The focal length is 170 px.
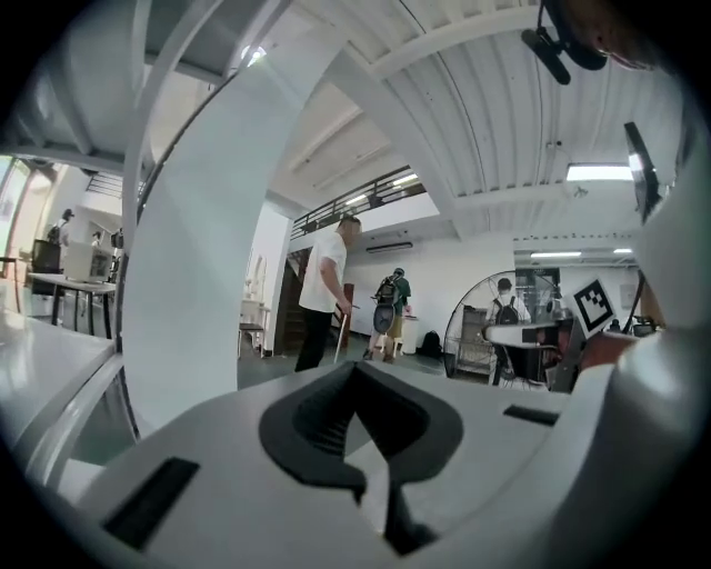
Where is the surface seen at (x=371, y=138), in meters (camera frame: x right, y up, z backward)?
(0.561, 4.527, -4.331)

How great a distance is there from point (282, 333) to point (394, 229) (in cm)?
270.8

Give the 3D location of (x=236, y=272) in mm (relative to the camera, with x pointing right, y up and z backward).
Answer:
(-230, 16, -287)

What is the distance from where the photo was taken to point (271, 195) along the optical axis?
18.915ft

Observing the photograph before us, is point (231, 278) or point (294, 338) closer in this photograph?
point (231, 278)

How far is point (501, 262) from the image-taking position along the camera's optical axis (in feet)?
8.413

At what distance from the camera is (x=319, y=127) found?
410.3 centimetres

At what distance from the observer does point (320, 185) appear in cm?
674.7

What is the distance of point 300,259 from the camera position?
16.517 ft

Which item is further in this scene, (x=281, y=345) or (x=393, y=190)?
(x=393, y=190)

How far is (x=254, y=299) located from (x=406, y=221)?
281.7 cm

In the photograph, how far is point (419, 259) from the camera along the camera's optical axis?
12.262 ft

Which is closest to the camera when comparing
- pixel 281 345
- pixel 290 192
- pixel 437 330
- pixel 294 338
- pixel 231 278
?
pixel 231 278

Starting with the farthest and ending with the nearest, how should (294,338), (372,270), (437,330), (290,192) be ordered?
(290,192), (372,270), (437,330), (294,338)

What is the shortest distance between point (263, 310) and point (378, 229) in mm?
2491

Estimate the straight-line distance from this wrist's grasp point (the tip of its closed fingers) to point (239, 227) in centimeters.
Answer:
33.6

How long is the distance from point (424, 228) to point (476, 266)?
1304mm

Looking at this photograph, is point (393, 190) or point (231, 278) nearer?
point (231, 278)

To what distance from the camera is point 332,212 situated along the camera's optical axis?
4.571 meters

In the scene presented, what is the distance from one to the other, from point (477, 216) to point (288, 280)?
3.399 m

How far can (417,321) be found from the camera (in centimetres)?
334.3

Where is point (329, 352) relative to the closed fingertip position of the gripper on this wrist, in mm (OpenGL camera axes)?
(-444, -1227, -2707)

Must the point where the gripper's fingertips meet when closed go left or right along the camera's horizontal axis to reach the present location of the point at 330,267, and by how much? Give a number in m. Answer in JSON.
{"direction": "left", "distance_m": 0.172}

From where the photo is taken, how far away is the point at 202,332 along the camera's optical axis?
0.237m

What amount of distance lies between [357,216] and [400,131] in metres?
2.424

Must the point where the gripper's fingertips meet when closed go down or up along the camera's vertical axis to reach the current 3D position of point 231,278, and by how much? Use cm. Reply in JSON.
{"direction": "up", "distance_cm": 5.8}

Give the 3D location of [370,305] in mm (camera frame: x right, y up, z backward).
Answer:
(446, -649, -4442)
